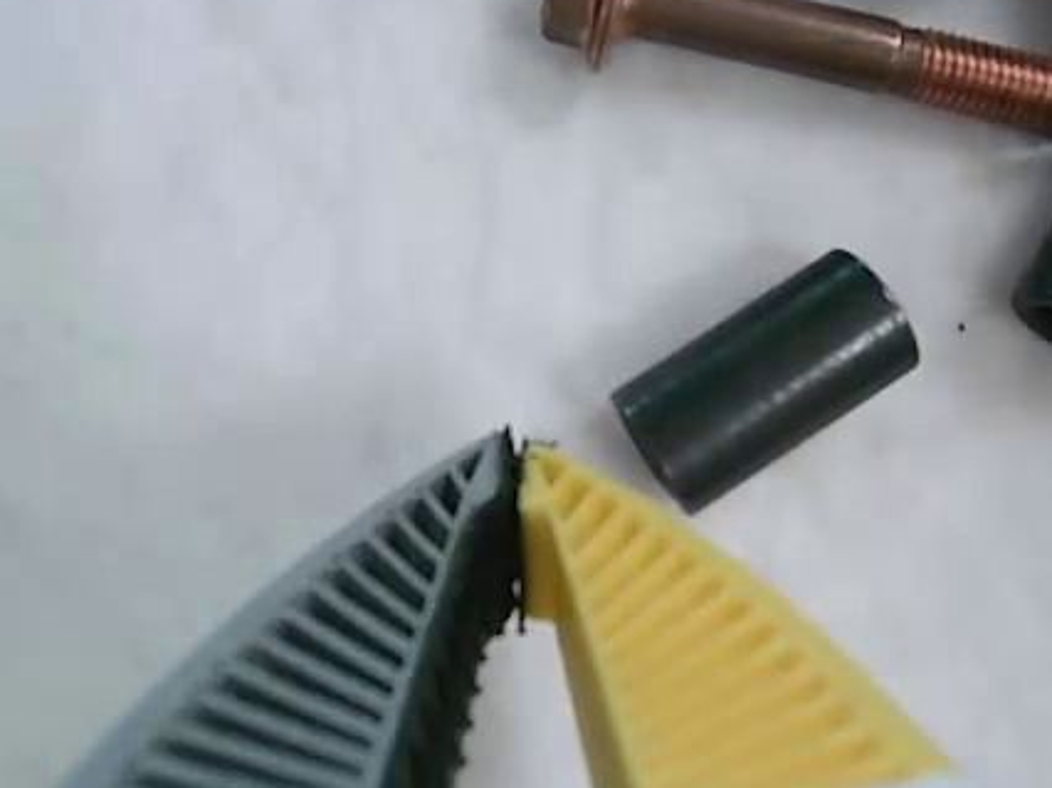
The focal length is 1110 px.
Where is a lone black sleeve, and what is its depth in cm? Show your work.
Pixel: (764, 376)
Edge pixels: (642, 460), (890, 297)
Size in the image = √((890 − 642)² + (460 − 297)²) = 297 px
True size ≈ 3.7 cm
Distance from the camera = focal length × true size ÷ size in the image = 1110 × 3.7 ÷ 297 = 13.8 cm
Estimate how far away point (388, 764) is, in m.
0.084
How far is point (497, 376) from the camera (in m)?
0.148
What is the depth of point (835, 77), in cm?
14.7
